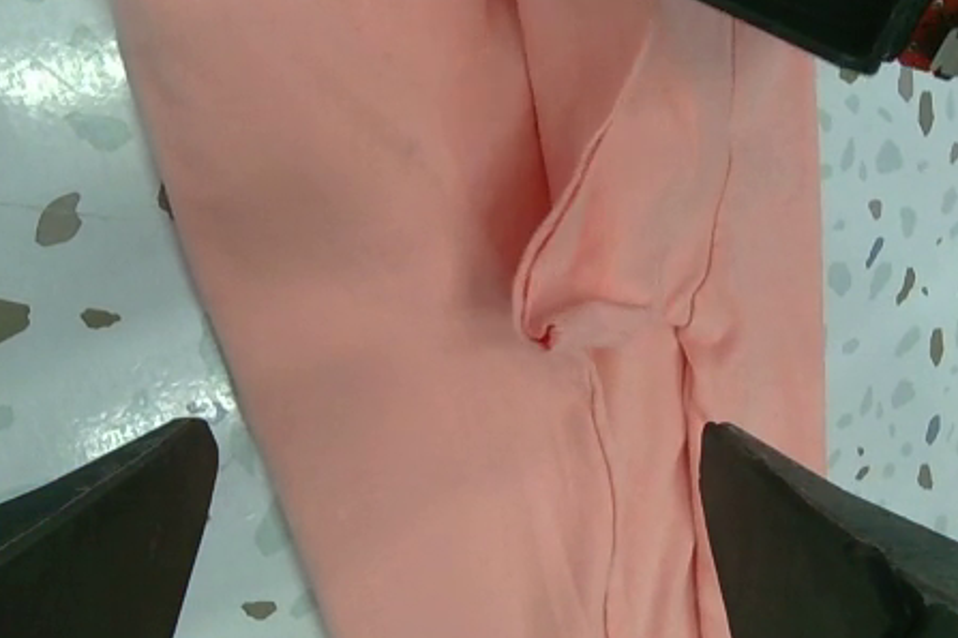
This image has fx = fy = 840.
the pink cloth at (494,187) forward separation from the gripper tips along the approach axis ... 0.117 metres.
